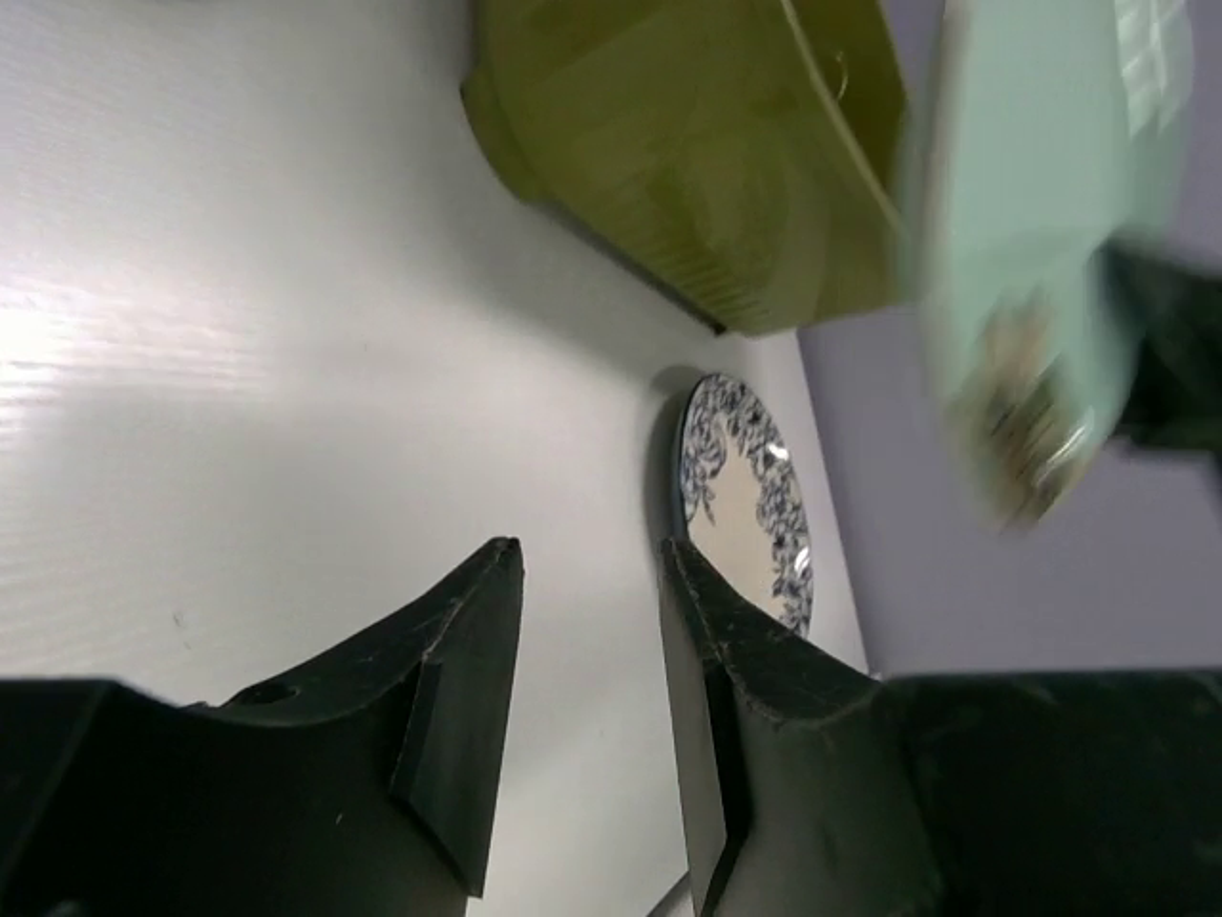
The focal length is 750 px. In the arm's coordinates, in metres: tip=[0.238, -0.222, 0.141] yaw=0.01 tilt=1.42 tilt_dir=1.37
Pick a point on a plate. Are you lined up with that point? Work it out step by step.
Plate: pixel (739, 497)
Going straight down, the gripper lands at: (221, 631)
Gap right in the image ≈ 0.359 m
Gap up in the image ≈ 0.160 m
Image right, in the arm's axes = (cos(yaw), sin(yaw)) = (cos(0.01), sin(0.01)) = (1.000, 0.010)
Image up, in the arm's axes = (-sin(yaw), cos(yaw)) = (-0.010, 1.000)
Move = gap right · image right + gap up · image up = 0.359 · (1.000, 0.010) + 0.160 · (-0.010, 1.000) = (0.357, 0.164) m
Goal = tip + move = (0.238, -0.222) + (0.357, 0.164) = (0.595, -0.058) m
Distance to move = √(0.357² + 0.164²) = 0.393 m
Lined up (within 0.02 m)? 0.393 ≥ 0.02, so no
